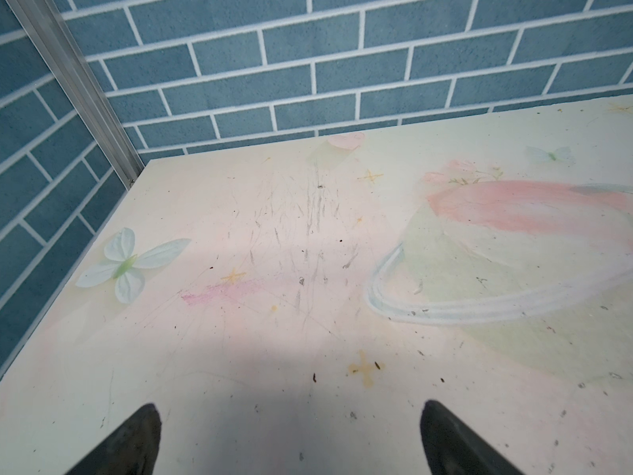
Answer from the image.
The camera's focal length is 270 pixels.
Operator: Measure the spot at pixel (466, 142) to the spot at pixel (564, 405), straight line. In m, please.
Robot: 0.290 m.
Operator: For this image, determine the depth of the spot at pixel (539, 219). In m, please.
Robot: 0.267 m.
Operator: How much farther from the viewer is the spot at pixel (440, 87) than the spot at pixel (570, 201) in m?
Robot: 0.119 m.
